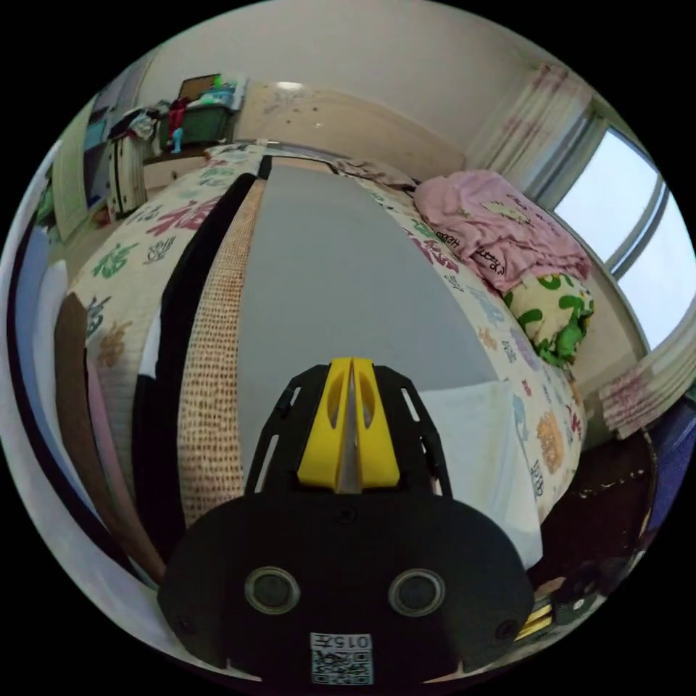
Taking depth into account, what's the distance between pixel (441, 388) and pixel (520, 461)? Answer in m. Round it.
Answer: ~0.28 metres
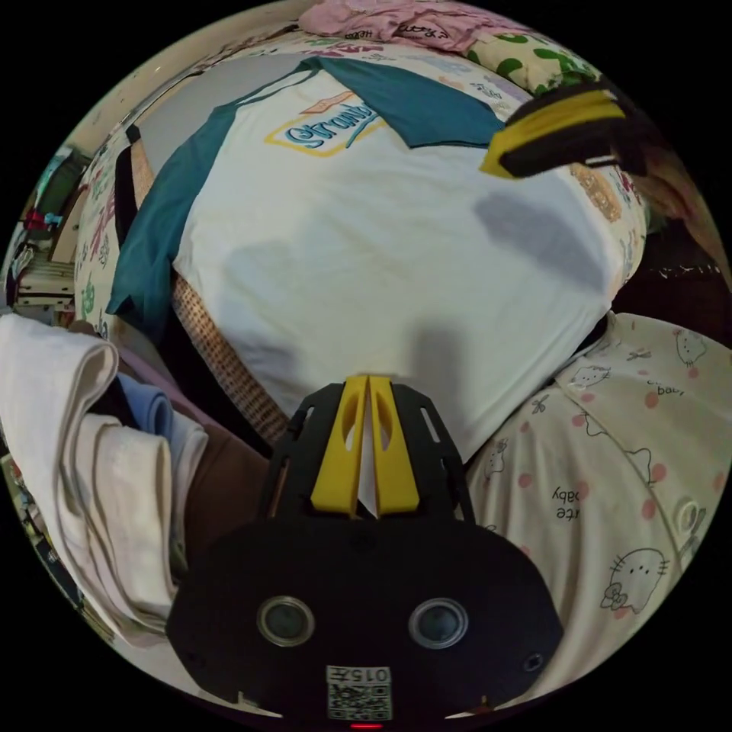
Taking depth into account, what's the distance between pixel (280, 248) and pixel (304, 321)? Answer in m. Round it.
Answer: ~0.09 metres
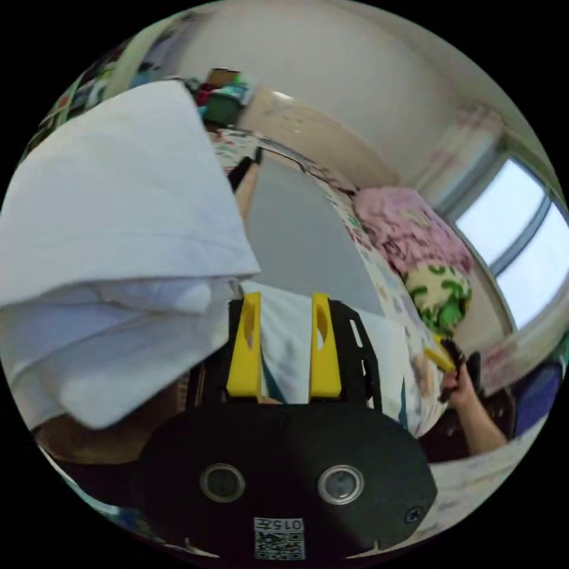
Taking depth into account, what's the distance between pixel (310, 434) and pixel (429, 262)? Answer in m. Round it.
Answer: ~1.31 metres
